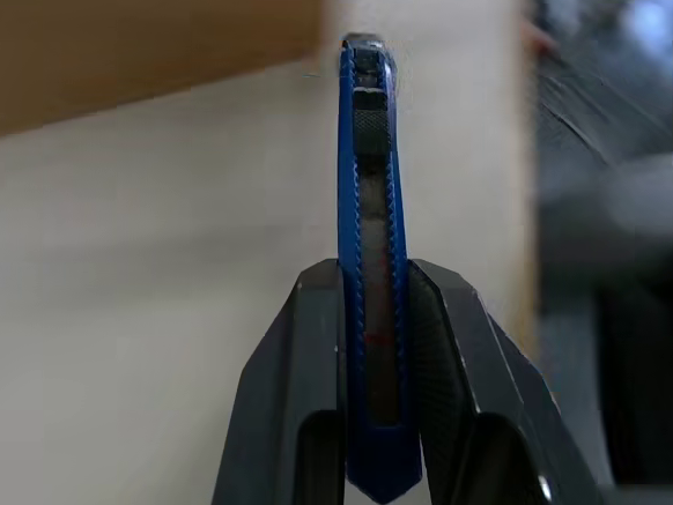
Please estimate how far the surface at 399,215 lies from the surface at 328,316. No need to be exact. The distance is about 38 millimeters.
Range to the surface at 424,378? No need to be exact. About 74 millimeters from the camera.
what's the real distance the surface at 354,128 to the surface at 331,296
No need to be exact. The distance is about 51 millimeters.
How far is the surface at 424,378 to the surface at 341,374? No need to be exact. 18 millimeters or so.
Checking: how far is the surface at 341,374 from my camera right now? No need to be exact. The camera is 63 millimeters from the surface at 341,374.
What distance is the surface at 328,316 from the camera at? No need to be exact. The camera is 69 millimeters from the surface at 328,316.
